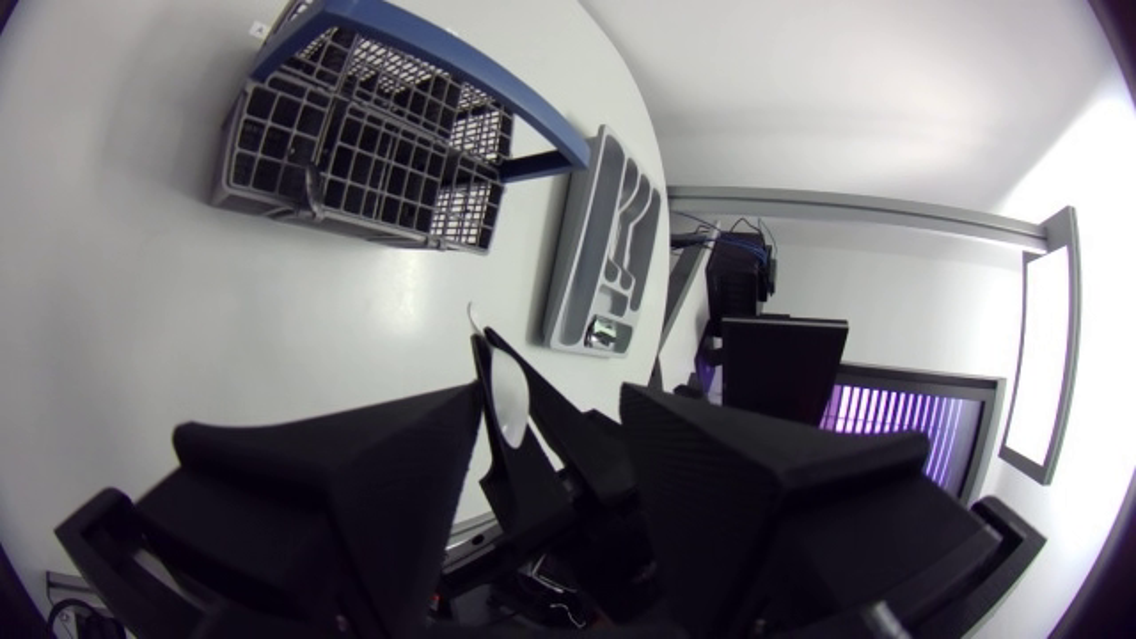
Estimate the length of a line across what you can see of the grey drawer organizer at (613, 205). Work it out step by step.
Physical span ~ 35.6 cm
Edges: (586, 352), (623, 150)
Apparent span = sqrt((623 - 586)**2 + (352 - 150)**2) = 205 px
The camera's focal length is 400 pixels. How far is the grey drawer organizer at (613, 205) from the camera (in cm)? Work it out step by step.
Depth = focal length * physical span / apparent span = 400 * 35.6 / 205 = 69.5 cm
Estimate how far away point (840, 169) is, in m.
0.994
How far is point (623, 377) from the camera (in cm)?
87.7
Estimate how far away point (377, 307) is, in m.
0.373
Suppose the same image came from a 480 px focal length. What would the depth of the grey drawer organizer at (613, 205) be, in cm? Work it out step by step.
Depth = focal length * physical span / apparent span = 480 * 35.6 / 205 = 83.4 cm
